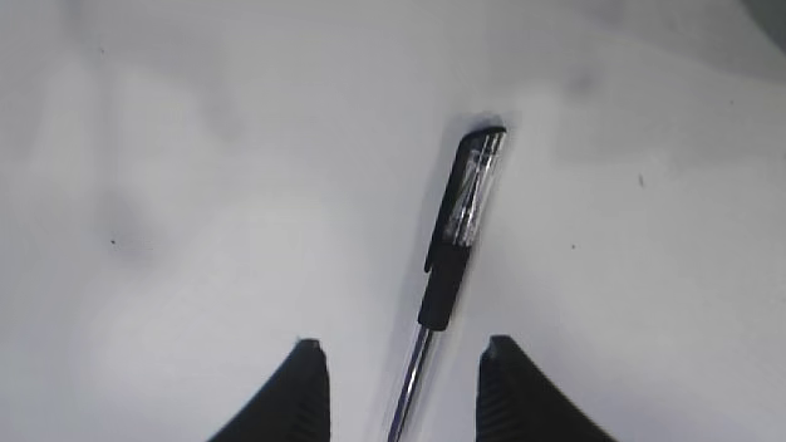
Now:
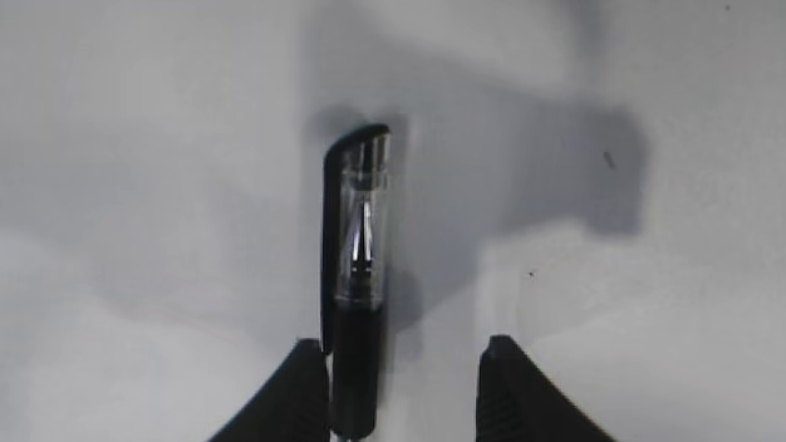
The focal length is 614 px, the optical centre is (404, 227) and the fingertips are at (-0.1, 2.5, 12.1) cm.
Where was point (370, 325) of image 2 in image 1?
[461, 255]
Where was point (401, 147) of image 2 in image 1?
[510, 144]
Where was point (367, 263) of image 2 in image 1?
[471, 212]
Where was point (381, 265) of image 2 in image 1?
[478, 217]
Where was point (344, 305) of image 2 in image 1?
[449, 236]
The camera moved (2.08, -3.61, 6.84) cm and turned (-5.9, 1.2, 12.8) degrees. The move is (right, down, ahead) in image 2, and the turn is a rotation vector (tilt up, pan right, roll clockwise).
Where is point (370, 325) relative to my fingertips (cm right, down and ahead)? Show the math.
Match in image 1: (461, 255)
Lens distortion: small
Without the rotation = (461, 255) rotated by (5.9, -1.2, -12.8) degrees = (446, 180)
Shift in y = 180 - 325 = -145 px
Pixels from centre = 180 - 227 = -47 px
Depth = (focal length * move down - pixels from centre * move ahead) / shift = (614 * (-3.61) - (-47) * 6.84) / (-145) = (-2216.54 - (-321.48)) / (-145) = -1895.06 / (-145) = 13.1 cm
Right of the camera = (x - centre x) * depth / focal length = (370 - 404) * 13.1 / 614 = -0.7 cm
Down from the camera = (y - centre y) * depth / focal length = (325 - 227) * 13.1 / 614 = 2.1 cm
From the fingertips = (right, down, depth) - fingertips = (-0.7, 2.1, 13.1) - (-0.1, 2.5, 12.1) = (-0.6, -0.4, 1.0) cm
Would closing now pinch that exact spot? maybe
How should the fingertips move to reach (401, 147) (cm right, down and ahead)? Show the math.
Match in image 1: (510, 144)
Lens distortion: small
Without the rotation = (510, 144) rotated by (5.9, -1.2, -12.8) degrees = (471, 59)
Shift in y = 59 - 147 = -88 px
Pixels from centre = 59 - 227 = -168 px
Depth = (focal length * move down - pixels from centre * move ahead) / shift = (614 * (-3.61) - (-168) * 6.84) / (-88) = (-2216.54 - (-1149.12)) / (-88) = -1067.42 / (-88) = 12.1 cm
Right of the camera = (x - centre x) * depth / focal length = (401 - 404) * 12.1 / 614 = -0.1 cm
Down from the camera = (y - centre y) * depth / focal length = (147 - 227) * 12.1 / 614 = -1.6 cm
From the fingertips = (right, down, depth) - fingertips = (-0.1, -1.6, 12.1) - (-0.1, 2.5, 12.1) = (0.0, -4.1, 0.0) cm
Would closing now pinch that exact spot? no
